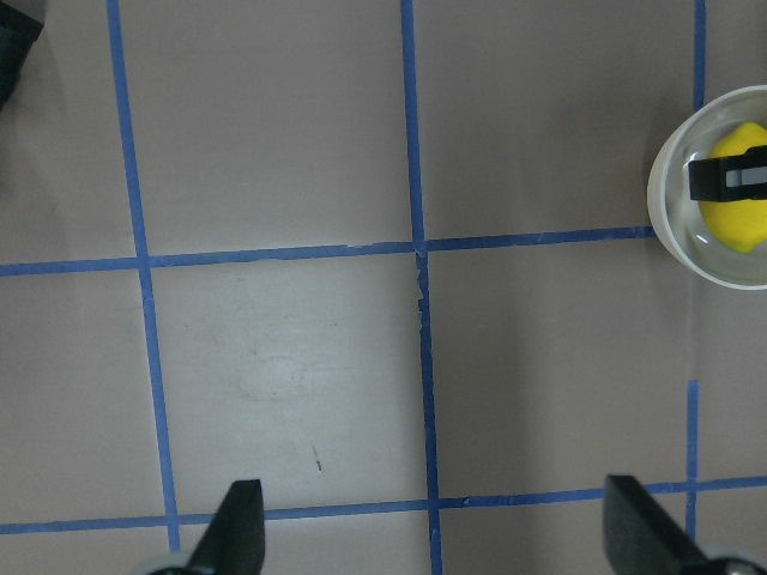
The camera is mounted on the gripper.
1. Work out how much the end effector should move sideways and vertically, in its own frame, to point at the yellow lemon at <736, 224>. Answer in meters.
It's 0.255 meters to the right and 0.077 meters up.
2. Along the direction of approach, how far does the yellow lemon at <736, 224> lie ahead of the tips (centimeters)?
28.0 centimeters or so.
